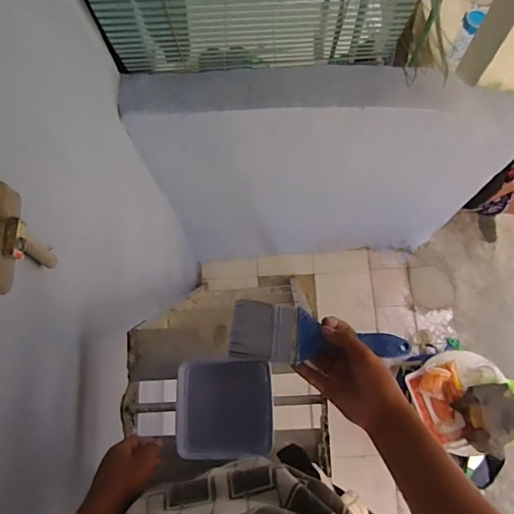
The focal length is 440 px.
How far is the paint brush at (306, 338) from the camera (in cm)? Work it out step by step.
Opposite edges: (231, 328), (411, 350)
Real span across the view: about 21.8 cm
Span in the image = sqrt((411 - 231)^2 + (350 - 328)^2) = 181 px
Depth = focal length * real span / span in the image = 440 * 21.8 / 181 = 53.0 cm
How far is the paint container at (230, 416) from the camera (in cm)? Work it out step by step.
Opposite edges: (224, 360), (224, 459)
Real span across the view: about 17.5 cm
Span in the image = 459 - 360 = 99 px
Depth = focal length * real span / span in the image = 440 * 17.5 / 99 = 77.8 cm
